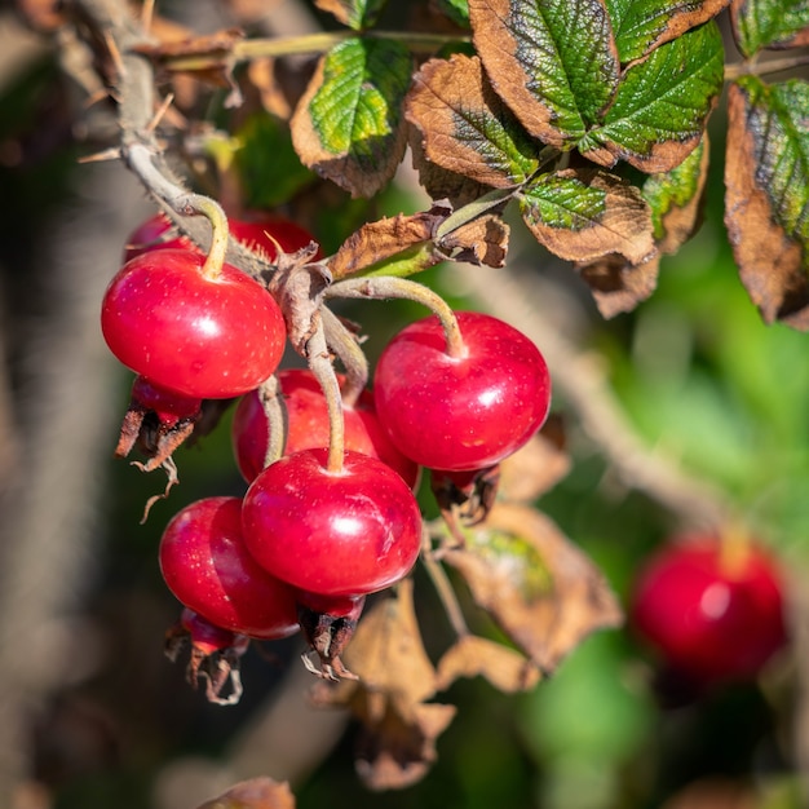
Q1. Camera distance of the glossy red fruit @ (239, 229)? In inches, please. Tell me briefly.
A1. The depth at the glossy red fruit @ (239, 229) is 8.8 inches.

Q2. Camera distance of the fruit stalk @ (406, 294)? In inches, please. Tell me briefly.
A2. The depth at the fruit stalk @ (406, 294) is 7.4 inches.

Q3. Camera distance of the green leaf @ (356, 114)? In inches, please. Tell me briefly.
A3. The depth at the green leaf @ (356, 114) is 8.4 inches.

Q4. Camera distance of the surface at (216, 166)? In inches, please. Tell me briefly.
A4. The depth at the surface at (216, 166) is 10.2 inches.

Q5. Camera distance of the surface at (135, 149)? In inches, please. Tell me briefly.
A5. The depth at the surface at (135, 149) is 8.4 inches.

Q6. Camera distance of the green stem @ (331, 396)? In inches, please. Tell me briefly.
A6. The depth at the green stem @ (331, 396) is 7.2 inches.

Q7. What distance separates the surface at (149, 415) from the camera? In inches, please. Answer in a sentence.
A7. Relative to the camera, the surface at (149, 415) sits at a depth of 7.6 inches.

